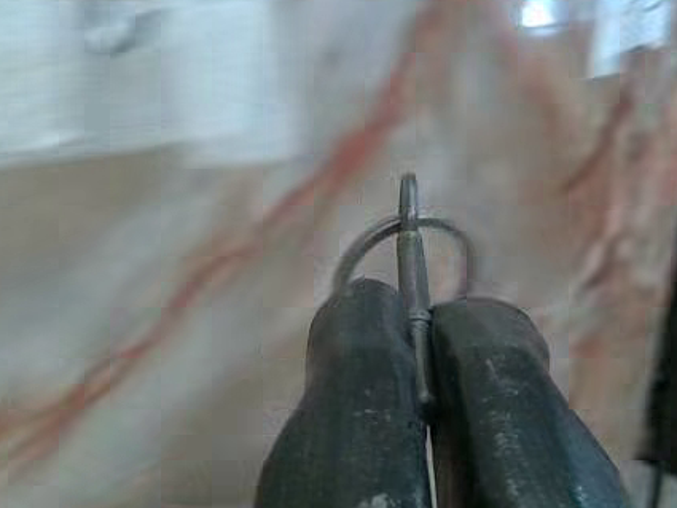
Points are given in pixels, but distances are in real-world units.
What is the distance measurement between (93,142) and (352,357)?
9.5 cm

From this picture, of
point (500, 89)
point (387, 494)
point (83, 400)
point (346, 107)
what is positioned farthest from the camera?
point (500, 89)

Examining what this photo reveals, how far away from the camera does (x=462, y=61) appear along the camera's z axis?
0.228 m

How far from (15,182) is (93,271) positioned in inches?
1.05

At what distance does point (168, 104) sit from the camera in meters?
0.152

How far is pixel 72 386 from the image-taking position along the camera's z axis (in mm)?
154

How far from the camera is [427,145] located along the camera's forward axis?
0.225m

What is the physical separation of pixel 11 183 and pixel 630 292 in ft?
1.256

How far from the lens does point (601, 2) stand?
29.0 cm

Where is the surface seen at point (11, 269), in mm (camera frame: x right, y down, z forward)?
(-67, 3, 137)

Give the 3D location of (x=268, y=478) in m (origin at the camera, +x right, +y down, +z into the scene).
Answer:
(-0.007, 0.022, 0.063)

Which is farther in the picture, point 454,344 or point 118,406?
point 118,406

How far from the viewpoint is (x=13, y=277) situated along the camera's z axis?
0.138 m

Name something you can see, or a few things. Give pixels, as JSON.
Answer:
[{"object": "key ring", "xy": [400, 241]}]

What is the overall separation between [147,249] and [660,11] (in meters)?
0.312

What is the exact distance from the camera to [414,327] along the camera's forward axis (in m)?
0.092

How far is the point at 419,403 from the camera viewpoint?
0.074 metres

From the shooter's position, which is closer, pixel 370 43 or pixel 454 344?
pixel 454 344
